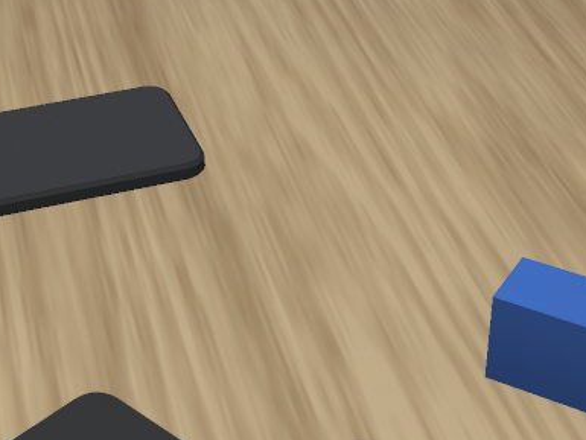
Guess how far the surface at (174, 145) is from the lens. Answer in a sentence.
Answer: In this image, the depth of the surface at (174, 145) is roughly 0.64 m.
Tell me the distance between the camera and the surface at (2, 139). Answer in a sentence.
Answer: The image puts the surface at (2, 139) at a depth of 0.65 m.
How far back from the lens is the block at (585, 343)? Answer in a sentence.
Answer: In camera coordinates, the block at (585, 343) has a depth of 0.50 m.
